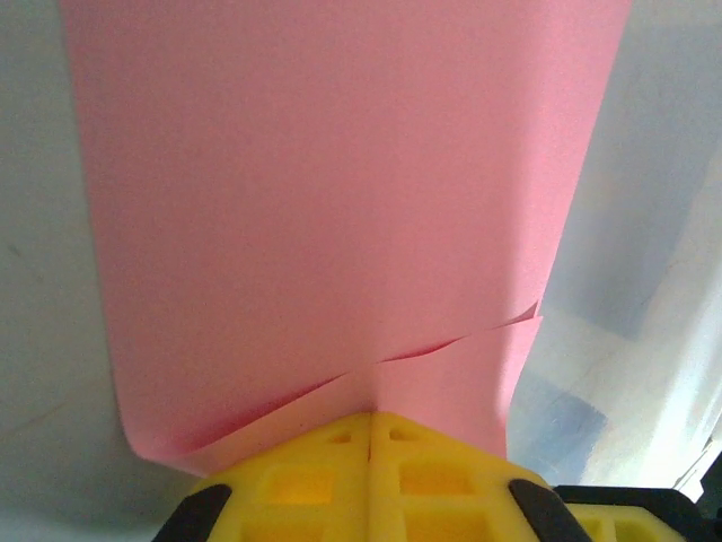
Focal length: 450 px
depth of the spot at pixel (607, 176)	12 cm
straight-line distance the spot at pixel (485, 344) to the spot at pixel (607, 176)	6 cm
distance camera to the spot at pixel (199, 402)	7 cm
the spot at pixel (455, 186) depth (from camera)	8 cm
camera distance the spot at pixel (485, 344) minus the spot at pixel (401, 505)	5 cm
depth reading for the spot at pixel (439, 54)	7 cm
